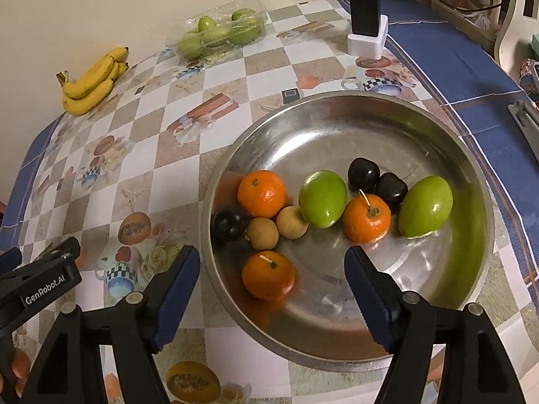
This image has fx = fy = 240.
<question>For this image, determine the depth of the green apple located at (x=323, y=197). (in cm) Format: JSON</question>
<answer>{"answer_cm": 16.5}</answer>
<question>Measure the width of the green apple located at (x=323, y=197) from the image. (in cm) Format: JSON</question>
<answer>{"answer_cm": 3.5}</answer>
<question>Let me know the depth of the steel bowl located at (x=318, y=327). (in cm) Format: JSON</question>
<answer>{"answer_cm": 15.5}</answer>
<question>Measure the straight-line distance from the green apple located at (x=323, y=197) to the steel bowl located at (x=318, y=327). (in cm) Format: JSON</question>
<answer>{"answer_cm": 9.7}</answer>
